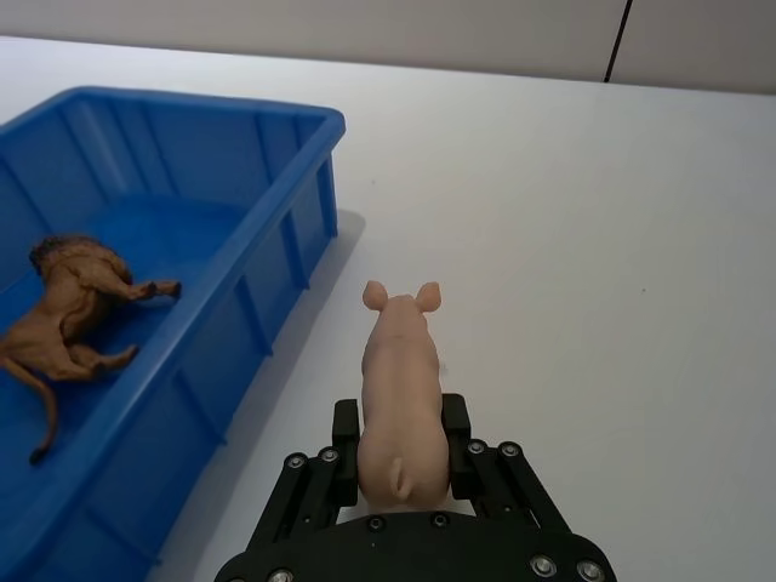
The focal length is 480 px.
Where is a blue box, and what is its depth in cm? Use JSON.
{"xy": [207, 104], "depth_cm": 27.2}
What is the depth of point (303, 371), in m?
0.230
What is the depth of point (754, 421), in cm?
20.5
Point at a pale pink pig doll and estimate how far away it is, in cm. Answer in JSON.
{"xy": [400, 387], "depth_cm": 15.7}
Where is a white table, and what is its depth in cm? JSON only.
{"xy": [581, 243], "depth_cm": 29.0}
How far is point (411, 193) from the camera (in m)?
0.332
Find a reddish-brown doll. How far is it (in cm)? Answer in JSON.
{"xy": [68, 309], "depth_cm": 21.7}
